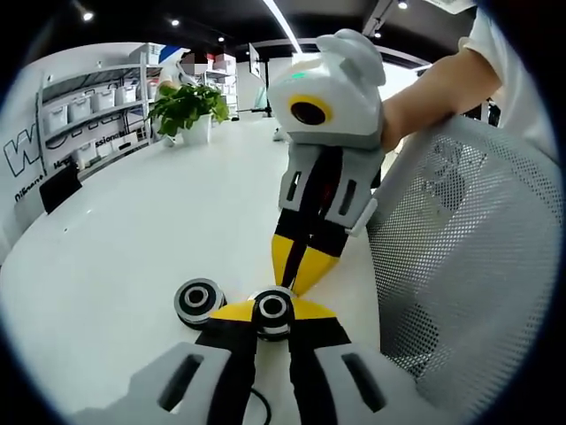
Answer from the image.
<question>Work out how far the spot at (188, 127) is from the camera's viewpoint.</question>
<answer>64.6 centimeters</answer>
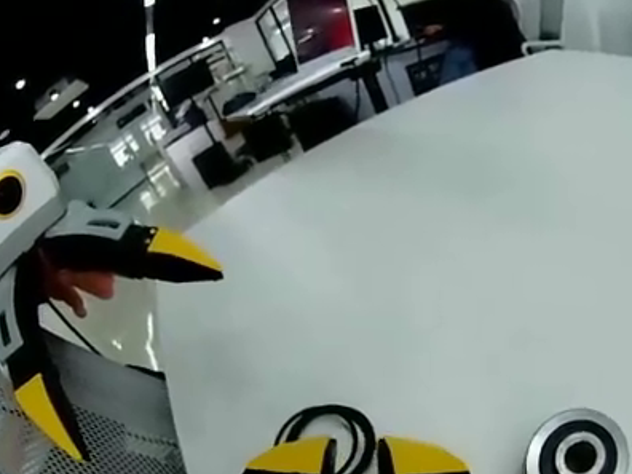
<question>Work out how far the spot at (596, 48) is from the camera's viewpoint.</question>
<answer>133.4 centimeters</answer>
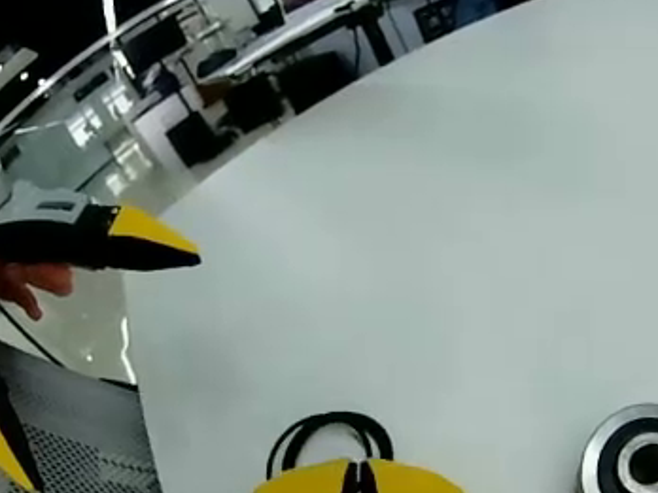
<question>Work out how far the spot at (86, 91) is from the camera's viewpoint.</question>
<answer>437.0 centimeters</answer>
